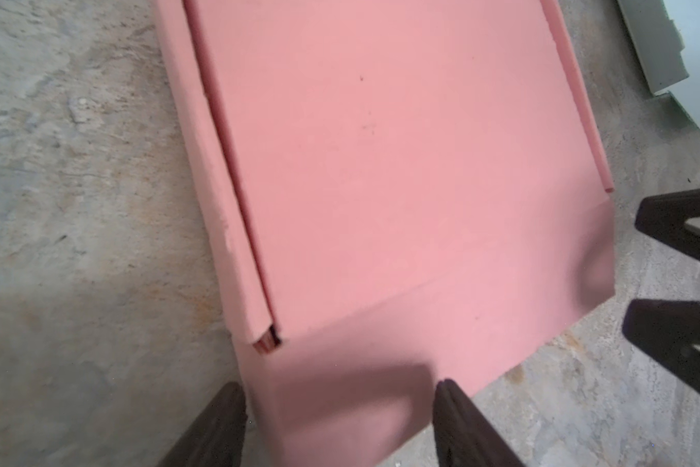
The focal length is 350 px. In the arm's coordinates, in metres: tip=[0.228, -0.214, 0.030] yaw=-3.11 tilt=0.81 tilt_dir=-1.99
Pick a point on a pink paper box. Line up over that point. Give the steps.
Pink paper box: at (388, 127)
Going straight down, the gripper lands at: (336, 400)
Gap right in the picture ≈ 0.009 m
Gap up in the picture ≈ 0.070 m
Picture right, in the arm's axes = (cos(yaw), sin(yaw)) = (cos(-3.11), sin(-3.11)) = (-1.000, -0.032)
Picture up, in the arm's axes = (-sin(yaw), cos(yaw)) = (0.032, -1.000)
Move = gap right × picture right + gap up × picture up = 0.009 × (-1.000, -0.032) + 0.070 × (0.032, -1.000) = (-0.007, -0.070) m
New position = tip + move = (0.228, -0.214) + (-0.007, -0.070) = (0.221, -0.284) m
Length of the move = √((-0.007)² + (-0.070)²) = 0.070 m
Lined up to begin with (within 0.02 m)? 0.070 ≥ 0.02, so no
